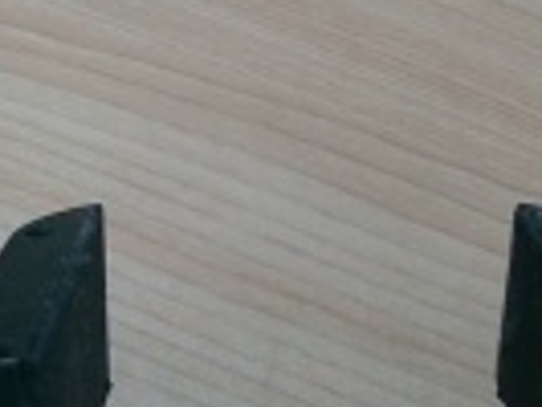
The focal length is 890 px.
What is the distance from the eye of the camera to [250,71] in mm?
218

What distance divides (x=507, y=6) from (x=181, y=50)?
0.088 meters

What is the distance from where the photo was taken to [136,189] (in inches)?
7.67

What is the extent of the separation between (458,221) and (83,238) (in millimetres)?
118

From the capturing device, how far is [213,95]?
213mm

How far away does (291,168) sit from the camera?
201 millimetres

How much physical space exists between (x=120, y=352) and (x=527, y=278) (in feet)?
0.317

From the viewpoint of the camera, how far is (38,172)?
195 mm

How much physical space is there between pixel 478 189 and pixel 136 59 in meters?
0.088

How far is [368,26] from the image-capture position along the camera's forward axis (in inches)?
9.07

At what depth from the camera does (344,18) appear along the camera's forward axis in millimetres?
232

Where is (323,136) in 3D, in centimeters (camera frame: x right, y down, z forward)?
(1.2, -1.6, 20.8)

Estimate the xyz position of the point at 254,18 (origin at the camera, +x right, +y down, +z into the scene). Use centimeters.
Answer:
(-0.5, -4.8, 22.9)

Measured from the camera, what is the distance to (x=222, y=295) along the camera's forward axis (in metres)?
0.181

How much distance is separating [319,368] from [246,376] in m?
0.014

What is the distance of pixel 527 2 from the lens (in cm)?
24.0

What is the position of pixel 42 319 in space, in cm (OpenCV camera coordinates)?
(-2.0, 1.0, 7.7)

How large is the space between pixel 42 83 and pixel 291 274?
0.078m
